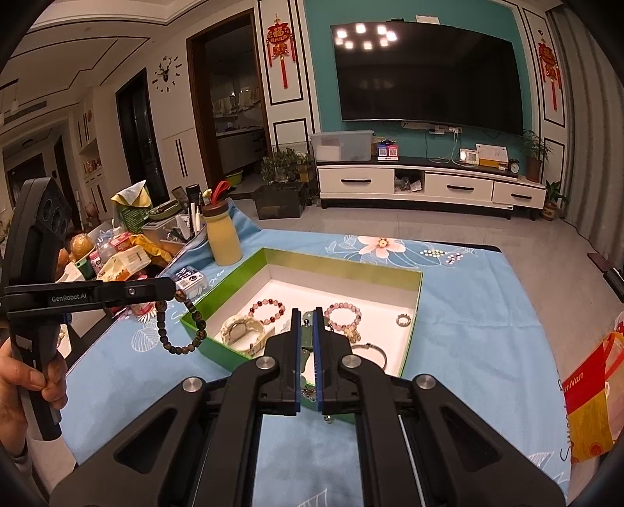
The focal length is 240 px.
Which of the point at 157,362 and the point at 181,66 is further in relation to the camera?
the point at 181,66

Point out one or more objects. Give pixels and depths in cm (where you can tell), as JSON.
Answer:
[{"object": "large black wall television", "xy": [429, 74], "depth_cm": 136.0}, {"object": "dark bead bracelet", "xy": [180, 327]}, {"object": "brown lid", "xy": [216, 208], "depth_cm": 48.0}]

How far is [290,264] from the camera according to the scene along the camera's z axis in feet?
1.38

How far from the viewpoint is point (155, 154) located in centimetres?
259.8

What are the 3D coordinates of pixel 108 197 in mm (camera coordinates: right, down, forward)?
(-3155, -883, 2727)

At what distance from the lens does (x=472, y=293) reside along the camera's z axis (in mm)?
350

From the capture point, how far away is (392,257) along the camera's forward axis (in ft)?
1.60

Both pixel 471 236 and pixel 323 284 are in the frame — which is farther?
pixel 471 236

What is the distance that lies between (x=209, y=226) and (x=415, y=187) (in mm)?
1695

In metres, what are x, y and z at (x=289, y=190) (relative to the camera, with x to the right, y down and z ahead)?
(-0.146, -0.498, 1.830)

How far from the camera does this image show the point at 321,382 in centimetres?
7.3

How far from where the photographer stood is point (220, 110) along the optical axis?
3509 mm

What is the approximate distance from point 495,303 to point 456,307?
85 millimetres

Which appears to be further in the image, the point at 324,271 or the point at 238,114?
the point at 238,114

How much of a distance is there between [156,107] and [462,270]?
11.503ft

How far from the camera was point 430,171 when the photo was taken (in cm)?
156.8

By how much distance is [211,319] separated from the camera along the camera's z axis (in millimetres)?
337

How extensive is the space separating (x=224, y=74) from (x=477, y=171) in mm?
4369
